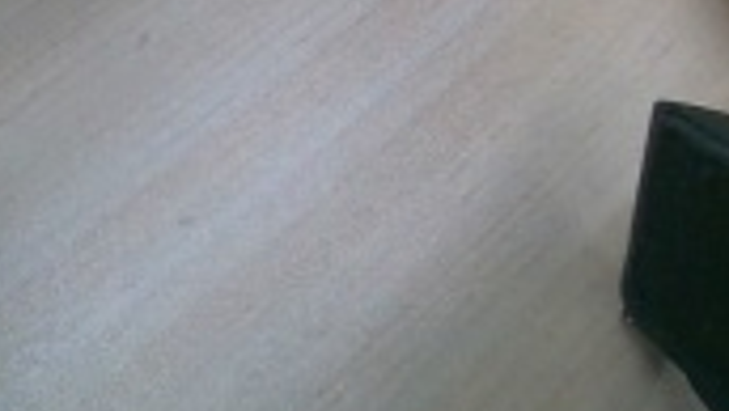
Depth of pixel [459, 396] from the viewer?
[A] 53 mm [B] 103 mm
B
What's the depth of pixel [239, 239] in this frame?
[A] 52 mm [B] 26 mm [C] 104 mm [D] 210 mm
C
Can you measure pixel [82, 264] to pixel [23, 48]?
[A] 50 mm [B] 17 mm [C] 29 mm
C
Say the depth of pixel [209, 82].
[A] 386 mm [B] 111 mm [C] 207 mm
B
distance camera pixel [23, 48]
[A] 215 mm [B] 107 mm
B
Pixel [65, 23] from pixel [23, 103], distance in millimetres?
13 mm
